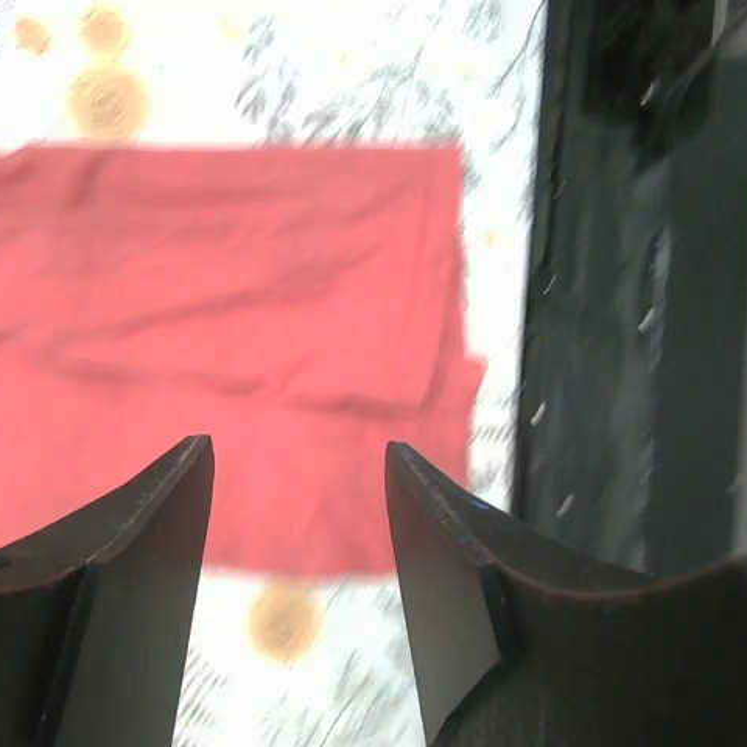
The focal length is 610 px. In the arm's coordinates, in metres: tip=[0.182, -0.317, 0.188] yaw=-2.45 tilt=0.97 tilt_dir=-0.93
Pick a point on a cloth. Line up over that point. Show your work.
Cloth: pixel (39, 315)
Spot straight below the gripper: (274, 442)
Offset right in the image: about -0.122 m
Offset up in the image: about 0.065 m
Image right, in the arm's axes = (cos(yaw), sin(yaw)) = (cos(-2.45), sin(-2.45)) = (-0.770, -0.638)
Image up, in the arm's axes = (-sin(yaw), cos(yaw)) = (0.638, -0.770)
Move = offset right * image right + offset up * image up = -0.122 * (-0.770, -0.638) + 0.065 * (0.638, -0.770) = (0.135, 0.028) m
Target = tip + move = (0.182, -0.317) + (0.135, 0.028) = (0.317, -0.289) m
Length of the move = sqrt(0.135^2 + 0.028^2) = 0.138 m
Already lined up (within 0.02 m)? 0.138 >= 0.02, so no
